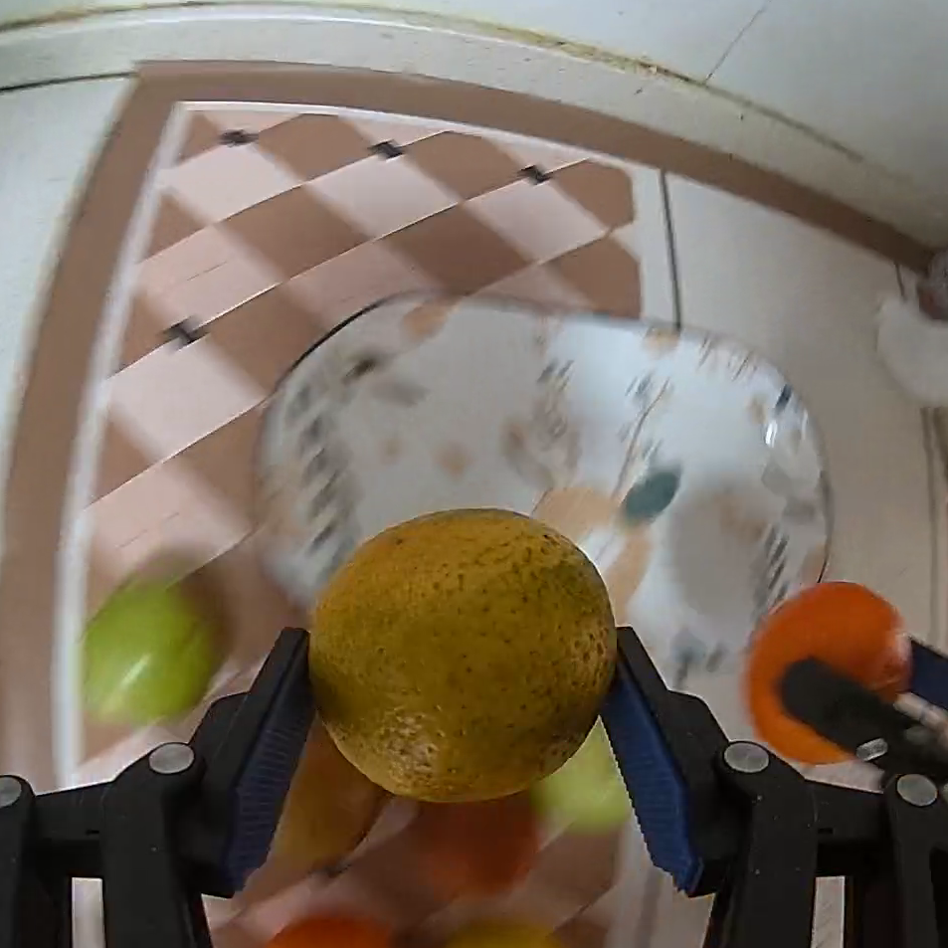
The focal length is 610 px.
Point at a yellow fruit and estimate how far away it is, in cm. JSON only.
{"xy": [463, 636], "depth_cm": 9.7}
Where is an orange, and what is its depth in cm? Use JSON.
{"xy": [834, 622], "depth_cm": 15.4}
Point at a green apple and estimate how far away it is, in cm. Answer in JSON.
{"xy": [153, 663], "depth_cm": 19.2}
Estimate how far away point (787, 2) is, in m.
0.215
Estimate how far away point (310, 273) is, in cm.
27.4
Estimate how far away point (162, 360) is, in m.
0.253
